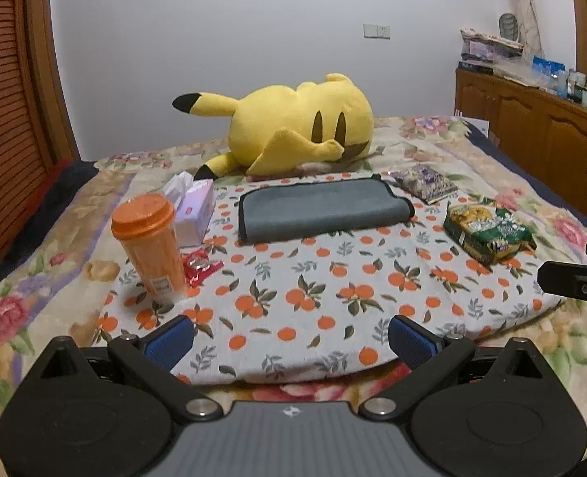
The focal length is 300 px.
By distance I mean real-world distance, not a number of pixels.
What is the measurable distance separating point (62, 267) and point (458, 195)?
2.814 ft

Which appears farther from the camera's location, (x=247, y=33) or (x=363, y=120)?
(x=247, y=33)

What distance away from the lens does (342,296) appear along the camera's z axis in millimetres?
388

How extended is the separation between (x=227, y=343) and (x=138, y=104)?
180.9 cm

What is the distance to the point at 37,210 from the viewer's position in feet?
1.97

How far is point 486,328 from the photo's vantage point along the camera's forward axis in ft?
1.05

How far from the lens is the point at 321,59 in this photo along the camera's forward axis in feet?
5.26

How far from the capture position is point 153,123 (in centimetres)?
167.2

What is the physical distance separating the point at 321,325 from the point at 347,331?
3.2 cm

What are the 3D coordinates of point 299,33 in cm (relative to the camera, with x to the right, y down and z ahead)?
(3.6, -121.4, 150.0)

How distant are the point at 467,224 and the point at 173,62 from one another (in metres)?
1.77

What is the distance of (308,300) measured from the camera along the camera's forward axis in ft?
1.27

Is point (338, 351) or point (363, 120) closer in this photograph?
point (338, 351)

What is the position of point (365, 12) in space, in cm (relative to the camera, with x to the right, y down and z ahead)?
(43.7, -139.4, 143.8)

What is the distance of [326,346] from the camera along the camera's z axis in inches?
12.72

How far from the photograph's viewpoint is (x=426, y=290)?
15.06 inches

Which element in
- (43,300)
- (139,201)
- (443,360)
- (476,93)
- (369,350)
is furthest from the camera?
(476,93)

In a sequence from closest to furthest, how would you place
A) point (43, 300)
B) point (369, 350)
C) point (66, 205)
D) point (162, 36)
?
point (369, 350) < point (43, 300) < point (66, 205) < point (162, 36)

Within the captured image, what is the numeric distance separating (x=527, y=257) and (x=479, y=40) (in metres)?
1.82

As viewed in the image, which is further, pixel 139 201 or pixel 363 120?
pixel 363 120

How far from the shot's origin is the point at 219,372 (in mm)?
300

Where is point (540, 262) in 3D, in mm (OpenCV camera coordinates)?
(428, 37, 393)

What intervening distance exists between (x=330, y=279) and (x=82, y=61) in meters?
2.04
